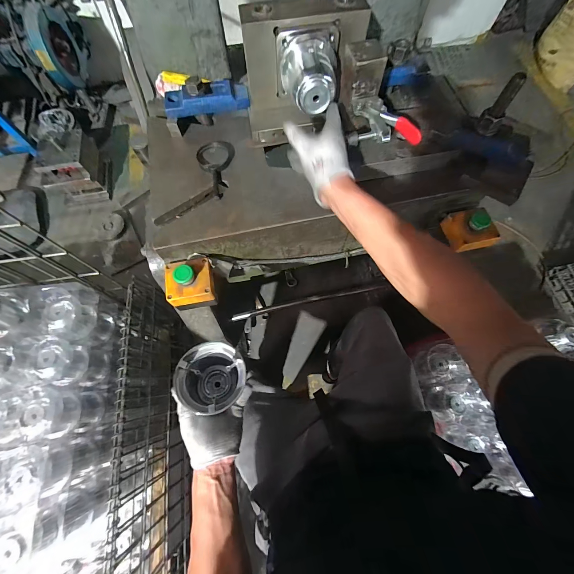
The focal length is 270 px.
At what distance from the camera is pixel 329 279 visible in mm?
1189

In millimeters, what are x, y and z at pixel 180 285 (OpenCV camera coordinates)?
(-187, -3, 468)

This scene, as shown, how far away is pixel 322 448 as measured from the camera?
460mm

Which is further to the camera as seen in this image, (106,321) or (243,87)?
(106,321)

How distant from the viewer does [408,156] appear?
46.0 centimetres

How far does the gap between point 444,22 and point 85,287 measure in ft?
7.42

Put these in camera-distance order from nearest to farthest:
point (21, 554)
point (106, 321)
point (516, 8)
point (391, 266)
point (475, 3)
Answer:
point (391, 266), point (21, 554), point (106, 321), point (475, 3), point (516, 8)

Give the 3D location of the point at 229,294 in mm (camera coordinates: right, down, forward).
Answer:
(-247, 34, 1158)

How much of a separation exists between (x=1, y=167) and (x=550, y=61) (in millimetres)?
3043

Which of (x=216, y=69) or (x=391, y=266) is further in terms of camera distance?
(x=216, y=69)

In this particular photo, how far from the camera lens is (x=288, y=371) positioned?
110.7 cm

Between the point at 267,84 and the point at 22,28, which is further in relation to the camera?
the point at 22,28

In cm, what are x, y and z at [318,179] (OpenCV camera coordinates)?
(4.2, -14.4, 35.9)

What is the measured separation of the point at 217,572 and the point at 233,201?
0.53 m

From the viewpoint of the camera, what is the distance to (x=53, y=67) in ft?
3.73

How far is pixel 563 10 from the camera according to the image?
142.4cm

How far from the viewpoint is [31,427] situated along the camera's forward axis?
1.693 feet

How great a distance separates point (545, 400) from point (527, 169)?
1.349 ft

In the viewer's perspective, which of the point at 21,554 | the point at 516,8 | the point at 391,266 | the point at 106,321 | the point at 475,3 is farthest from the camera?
the point at 516,8

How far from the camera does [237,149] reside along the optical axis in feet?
1.74

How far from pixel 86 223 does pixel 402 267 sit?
159.9cm

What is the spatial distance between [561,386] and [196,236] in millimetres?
478

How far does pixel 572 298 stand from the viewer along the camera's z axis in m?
1.06
